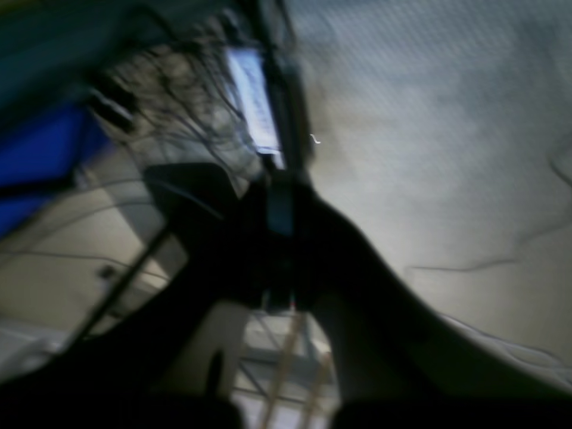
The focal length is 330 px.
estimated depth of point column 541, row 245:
19.0 cm
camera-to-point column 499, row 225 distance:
19.1 cm
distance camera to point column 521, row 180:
17.1 cm
